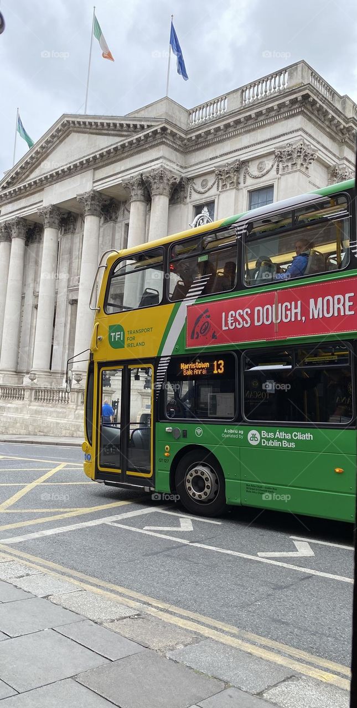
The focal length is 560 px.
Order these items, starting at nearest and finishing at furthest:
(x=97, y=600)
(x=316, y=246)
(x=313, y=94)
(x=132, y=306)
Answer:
(x=97, y=600) → (x=316, y=246) → (x=132, y=306) → (x=313, y=94)

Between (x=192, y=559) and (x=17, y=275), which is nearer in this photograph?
(x=192, y=559)

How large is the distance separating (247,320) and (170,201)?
24.6 m

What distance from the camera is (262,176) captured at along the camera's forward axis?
26.9 metres

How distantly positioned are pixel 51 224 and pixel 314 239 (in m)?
31.7

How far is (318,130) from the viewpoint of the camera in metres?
26.4

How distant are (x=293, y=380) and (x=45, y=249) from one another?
31.5 m

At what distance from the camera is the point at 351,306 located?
6809 mm

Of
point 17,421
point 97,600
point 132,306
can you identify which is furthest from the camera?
point 17,421

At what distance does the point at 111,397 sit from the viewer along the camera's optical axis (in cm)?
975

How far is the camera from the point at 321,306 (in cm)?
710

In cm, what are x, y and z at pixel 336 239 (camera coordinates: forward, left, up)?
(716, -202, 146)

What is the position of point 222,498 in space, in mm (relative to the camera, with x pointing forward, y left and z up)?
(8109, -632, -2082)

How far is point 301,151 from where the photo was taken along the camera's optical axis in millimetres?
24984

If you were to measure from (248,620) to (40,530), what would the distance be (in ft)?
12.2

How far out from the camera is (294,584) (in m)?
5.22

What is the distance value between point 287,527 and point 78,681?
5293 millimetres

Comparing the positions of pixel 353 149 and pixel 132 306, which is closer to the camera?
pixel 132 306

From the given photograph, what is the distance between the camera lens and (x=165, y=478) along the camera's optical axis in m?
8.80

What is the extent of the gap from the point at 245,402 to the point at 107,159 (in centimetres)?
2793

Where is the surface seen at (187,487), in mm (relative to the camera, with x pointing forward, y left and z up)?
(8547, -135, -2035)

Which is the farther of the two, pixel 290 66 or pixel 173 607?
pixel 290 66

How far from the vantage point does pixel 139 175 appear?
30375 mm
